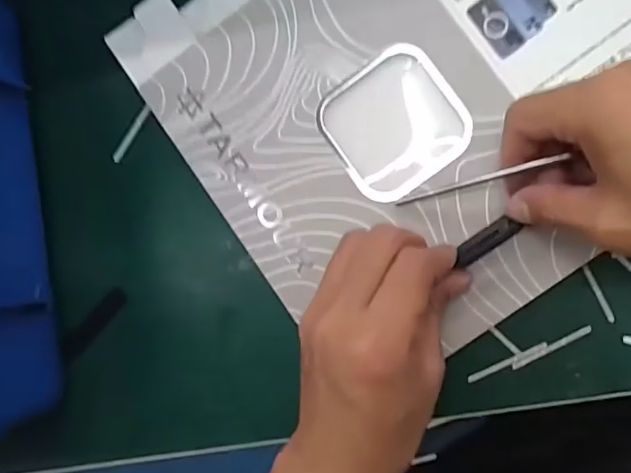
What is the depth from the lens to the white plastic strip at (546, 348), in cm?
26.2
